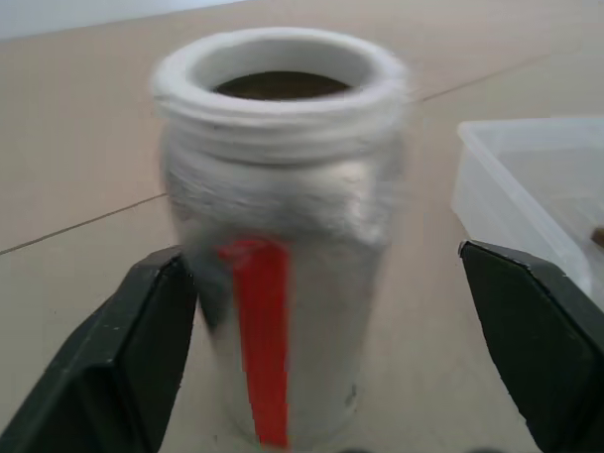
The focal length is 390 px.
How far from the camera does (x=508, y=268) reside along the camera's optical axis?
80 millimetres

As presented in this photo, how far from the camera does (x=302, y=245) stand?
0.064m

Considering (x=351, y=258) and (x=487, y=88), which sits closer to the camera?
(x=351, y=258)

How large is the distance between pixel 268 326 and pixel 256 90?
0.152 ft

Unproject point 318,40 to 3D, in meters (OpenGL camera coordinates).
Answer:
(0.003, 0.035, -0.072)

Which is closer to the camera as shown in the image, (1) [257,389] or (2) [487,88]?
(1) [257,389]

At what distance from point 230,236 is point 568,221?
0.217 meters

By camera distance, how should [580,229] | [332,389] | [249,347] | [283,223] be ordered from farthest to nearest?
[580,229] → [332,389] → [249,347] → [283,223]

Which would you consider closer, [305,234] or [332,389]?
[305,234]

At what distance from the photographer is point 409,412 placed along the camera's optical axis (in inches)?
5.08

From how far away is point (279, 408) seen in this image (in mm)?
100

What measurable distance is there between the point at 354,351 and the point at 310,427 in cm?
2.9

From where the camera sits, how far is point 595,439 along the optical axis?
0.197ft

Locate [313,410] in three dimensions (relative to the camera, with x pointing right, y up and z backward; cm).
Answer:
(0.3, -5.2, -10.7)

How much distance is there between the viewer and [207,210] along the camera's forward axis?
0.063 m

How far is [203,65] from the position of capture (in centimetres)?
7.0

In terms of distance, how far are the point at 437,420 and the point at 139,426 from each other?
0.330ft

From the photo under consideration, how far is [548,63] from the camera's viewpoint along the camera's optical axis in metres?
0.396

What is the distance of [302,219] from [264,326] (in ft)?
0.091

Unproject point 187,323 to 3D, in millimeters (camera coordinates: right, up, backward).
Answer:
(-25, -21, -83)

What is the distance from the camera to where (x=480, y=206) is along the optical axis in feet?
0.619

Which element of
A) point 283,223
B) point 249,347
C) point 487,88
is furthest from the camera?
point 487,88
